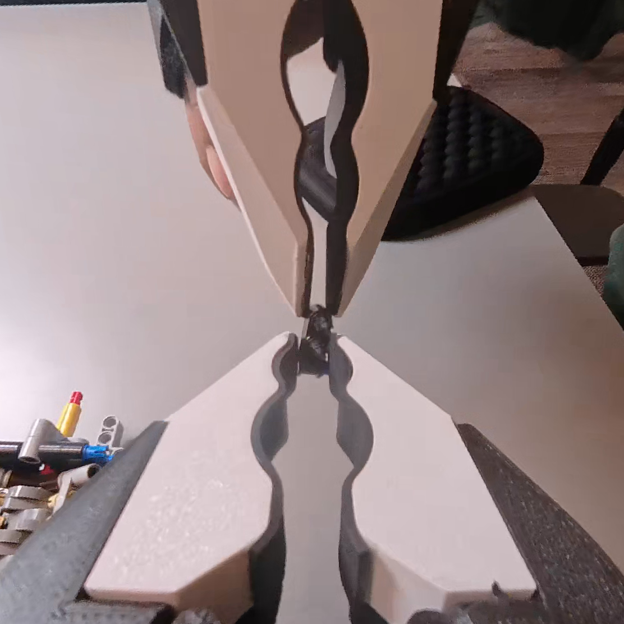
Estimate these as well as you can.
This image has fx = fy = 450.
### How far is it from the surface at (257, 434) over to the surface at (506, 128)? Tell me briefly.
The estimated distance from the surface at (506, 128) to the surface at (257, 434) is 0.348 meters.

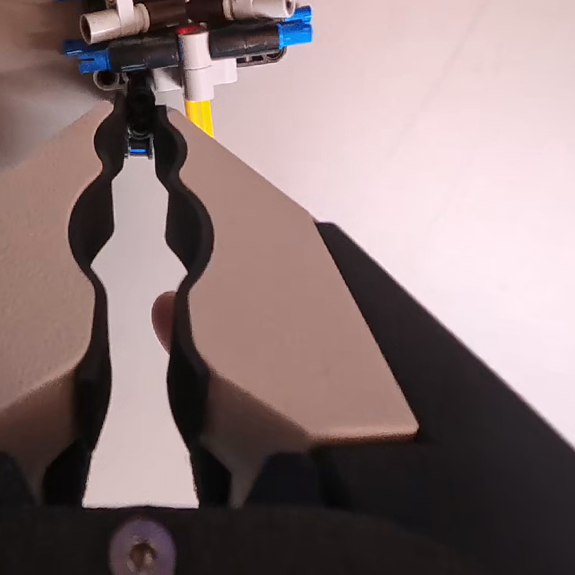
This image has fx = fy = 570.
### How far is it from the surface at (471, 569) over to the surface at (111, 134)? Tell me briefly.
The estimated distance from the surface at (111, 134) to the surface at (471, 569) is 0.090 meters.

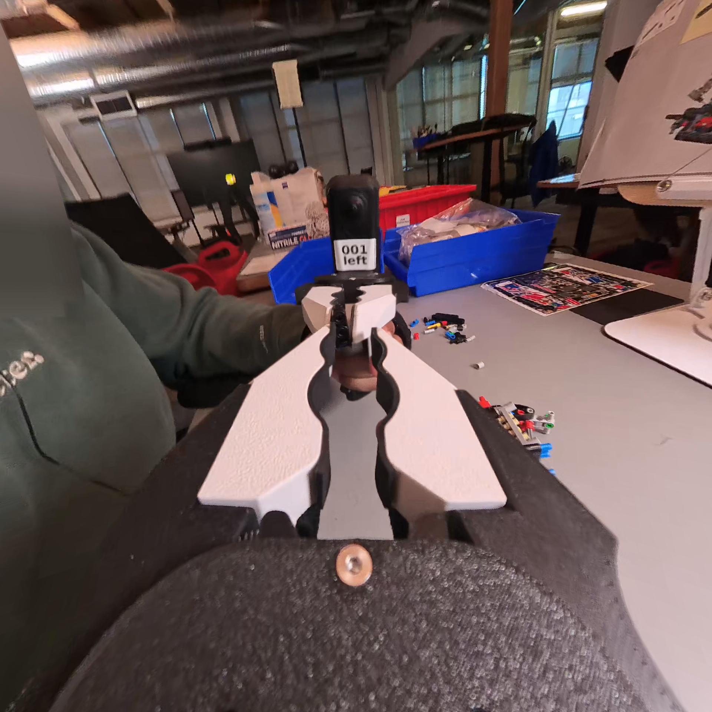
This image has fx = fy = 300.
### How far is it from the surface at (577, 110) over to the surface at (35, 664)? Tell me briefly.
The estimated distance from the surface at (35, 664) to the surface at (577, 110) is 7.020 meters.

